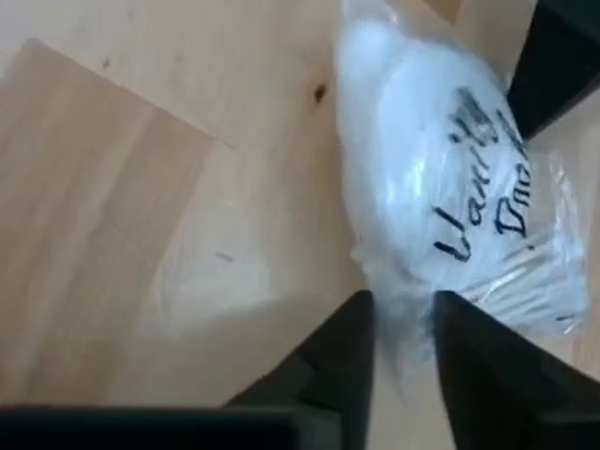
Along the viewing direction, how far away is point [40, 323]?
3.5in.
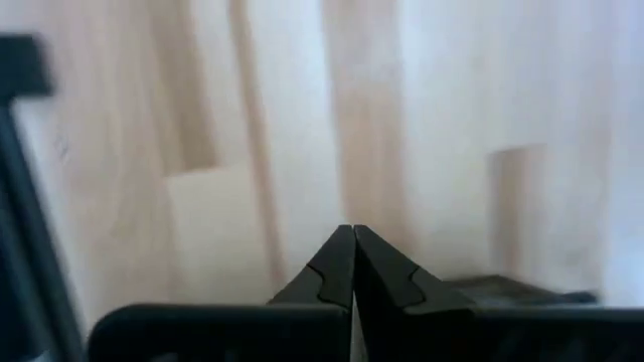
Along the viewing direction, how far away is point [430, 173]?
7.1in.
